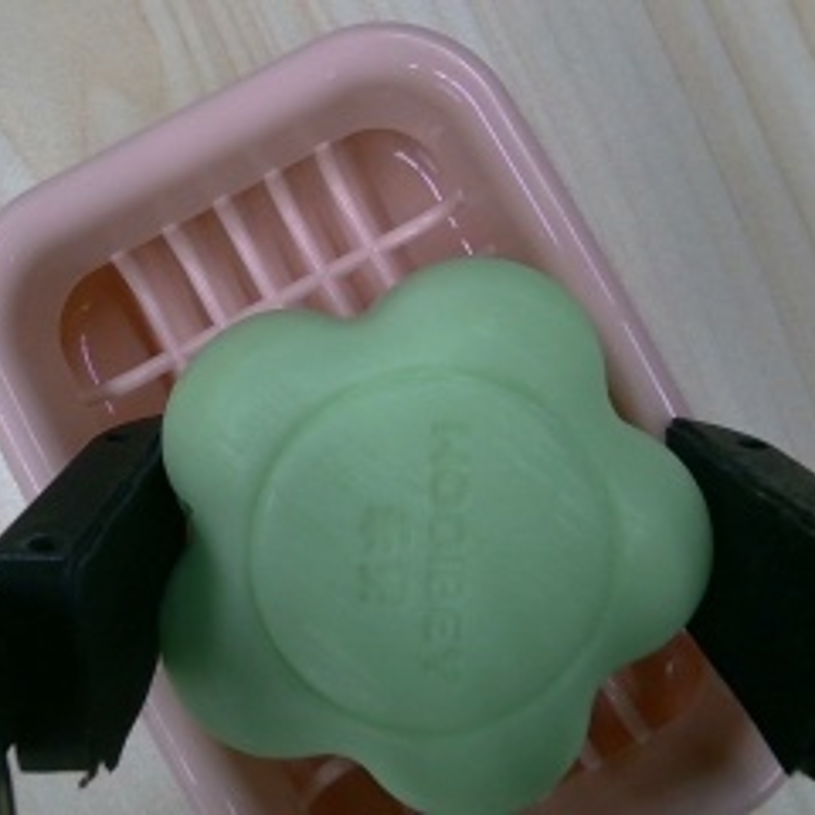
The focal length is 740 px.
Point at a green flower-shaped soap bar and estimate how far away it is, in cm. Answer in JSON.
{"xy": [446, 555], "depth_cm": 6.6}
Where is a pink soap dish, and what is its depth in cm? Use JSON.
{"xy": [351, 171], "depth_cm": 11.8}
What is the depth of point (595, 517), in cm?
6.8
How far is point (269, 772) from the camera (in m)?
0.103
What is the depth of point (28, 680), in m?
0.065
